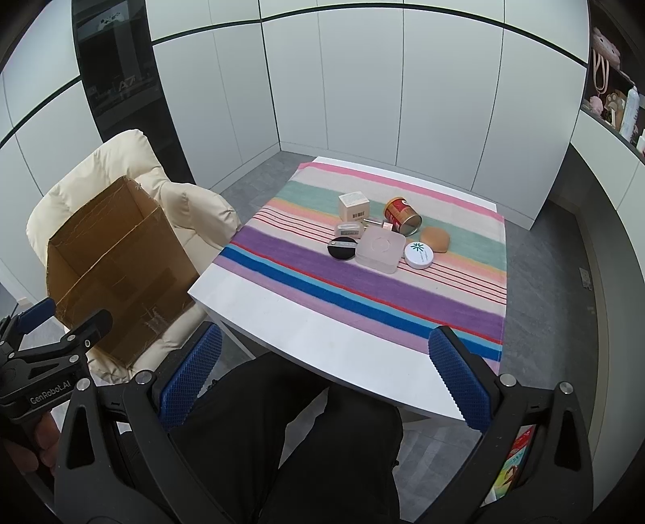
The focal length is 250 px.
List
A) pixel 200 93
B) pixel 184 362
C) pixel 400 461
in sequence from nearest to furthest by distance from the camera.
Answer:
pixel 184 362, pixel 400 461, pixel 200 93

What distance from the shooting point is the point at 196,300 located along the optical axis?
429mm

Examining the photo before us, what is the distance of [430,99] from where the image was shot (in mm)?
974

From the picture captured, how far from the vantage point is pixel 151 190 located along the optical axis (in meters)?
0.593

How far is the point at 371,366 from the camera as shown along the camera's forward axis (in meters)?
0.328

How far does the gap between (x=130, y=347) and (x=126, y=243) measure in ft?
0.728

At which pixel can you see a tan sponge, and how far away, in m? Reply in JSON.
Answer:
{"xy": [434, 239], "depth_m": 0.458}

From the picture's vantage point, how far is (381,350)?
13.48 inches

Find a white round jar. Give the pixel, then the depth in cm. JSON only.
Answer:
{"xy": [418, 255], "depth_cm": 43.5}

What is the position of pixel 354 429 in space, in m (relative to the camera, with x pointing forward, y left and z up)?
(0.277, -0.043, -0.241)

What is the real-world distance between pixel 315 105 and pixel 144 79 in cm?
102.5

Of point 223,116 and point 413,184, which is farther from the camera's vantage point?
point 223,116

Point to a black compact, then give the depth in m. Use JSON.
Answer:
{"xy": [342, 249], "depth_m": 0.456}

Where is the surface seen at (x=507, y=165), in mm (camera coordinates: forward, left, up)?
(955, -942, 455)

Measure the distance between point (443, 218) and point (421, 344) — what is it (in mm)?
306

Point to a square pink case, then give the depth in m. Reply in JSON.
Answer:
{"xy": [381, 249], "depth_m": 0.436}

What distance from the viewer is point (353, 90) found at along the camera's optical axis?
45.55 inches

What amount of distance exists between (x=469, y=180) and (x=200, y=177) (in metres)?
1.534

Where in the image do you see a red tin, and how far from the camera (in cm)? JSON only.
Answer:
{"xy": [401, 216], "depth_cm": 46.0}

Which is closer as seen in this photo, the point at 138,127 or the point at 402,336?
the point at 402,336

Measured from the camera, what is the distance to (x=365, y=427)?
28.1 centimetres

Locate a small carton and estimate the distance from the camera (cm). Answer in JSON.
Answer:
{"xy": [354, 204], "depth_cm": 48.2}

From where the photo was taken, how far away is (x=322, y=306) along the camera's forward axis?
0.399 m
